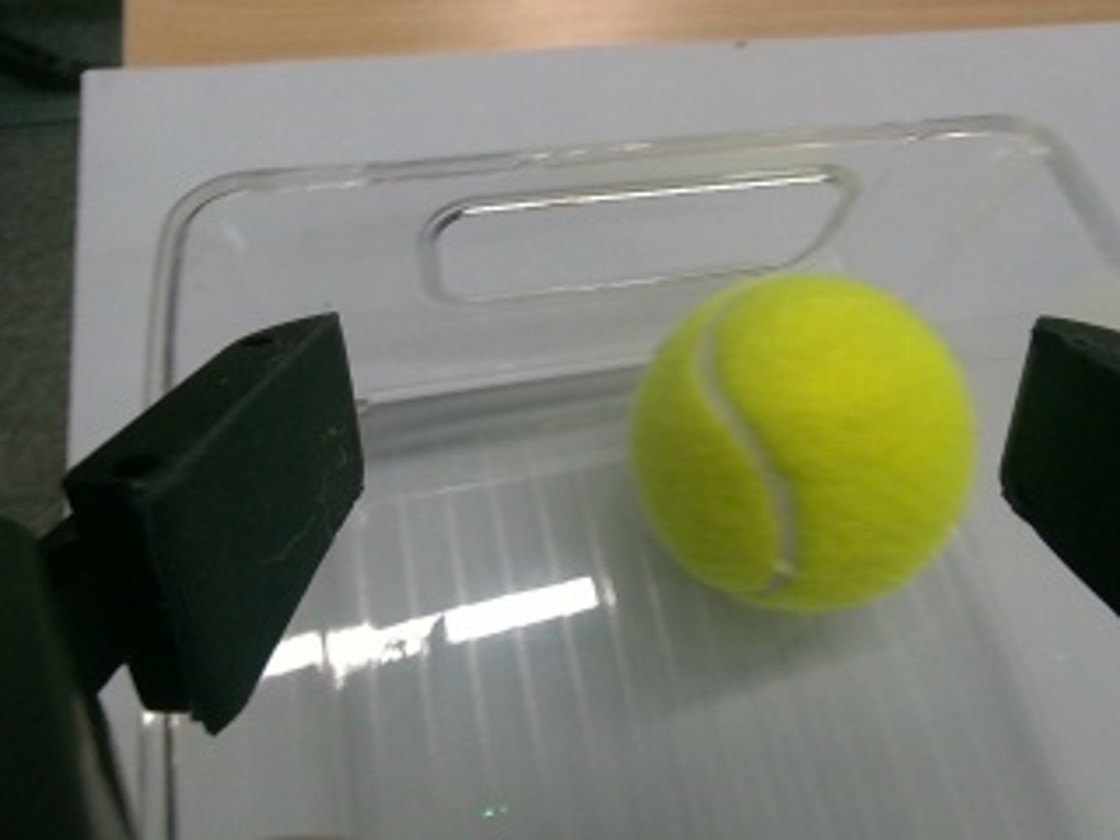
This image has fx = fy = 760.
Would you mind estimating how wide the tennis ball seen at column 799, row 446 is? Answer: Approximately 6.0 cm.
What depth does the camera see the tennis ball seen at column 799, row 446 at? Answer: I'd estimate 12.2 cm.
